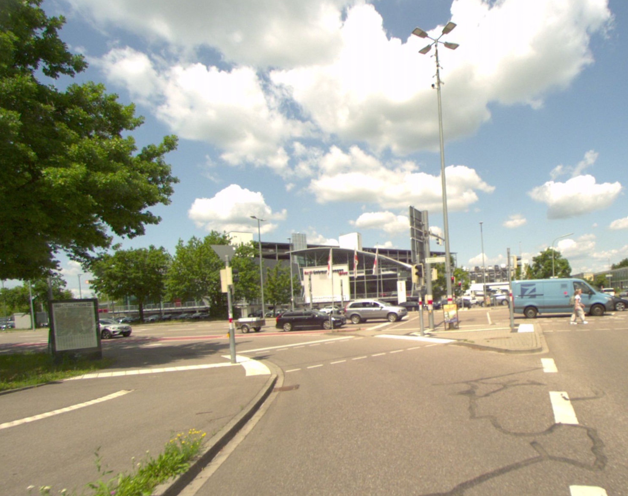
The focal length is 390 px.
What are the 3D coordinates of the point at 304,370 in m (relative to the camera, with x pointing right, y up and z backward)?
(-0.21, -3.48, -11.05)

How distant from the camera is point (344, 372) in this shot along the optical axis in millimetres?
9876

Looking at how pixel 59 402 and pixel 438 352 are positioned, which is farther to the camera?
pixel 438 352

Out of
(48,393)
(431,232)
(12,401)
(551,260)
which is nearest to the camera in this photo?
(12,401)

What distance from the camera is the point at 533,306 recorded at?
20.1 meters

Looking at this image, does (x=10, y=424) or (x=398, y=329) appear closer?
(x=10, y=424)

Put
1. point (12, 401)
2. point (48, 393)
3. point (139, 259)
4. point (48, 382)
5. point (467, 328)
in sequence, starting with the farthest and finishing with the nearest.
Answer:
point (139, 259), point (467, 328), point (48, 382), point (48, 393), point (12, 401)

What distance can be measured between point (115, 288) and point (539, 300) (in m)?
57.2

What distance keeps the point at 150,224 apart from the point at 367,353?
9.09m

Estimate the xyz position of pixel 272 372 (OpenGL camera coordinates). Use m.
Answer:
(-1.10, -3.58, -11.35)

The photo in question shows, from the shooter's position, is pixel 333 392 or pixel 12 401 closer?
pixel 333 392

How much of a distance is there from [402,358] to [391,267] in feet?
185

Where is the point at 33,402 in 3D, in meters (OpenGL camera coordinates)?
(-5.43, -3.20, -9.07)

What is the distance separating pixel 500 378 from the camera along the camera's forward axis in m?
6.72

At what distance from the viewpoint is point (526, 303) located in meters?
20.3

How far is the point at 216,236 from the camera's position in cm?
5883

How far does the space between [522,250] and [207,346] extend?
4427 centimetres

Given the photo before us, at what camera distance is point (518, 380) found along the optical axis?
644cm

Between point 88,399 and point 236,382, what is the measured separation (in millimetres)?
2802

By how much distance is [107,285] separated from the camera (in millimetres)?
60349

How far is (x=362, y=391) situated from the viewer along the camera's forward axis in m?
7.24

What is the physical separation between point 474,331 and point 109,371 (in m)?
14.0

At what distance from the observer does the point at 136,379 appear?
11431 millimetres
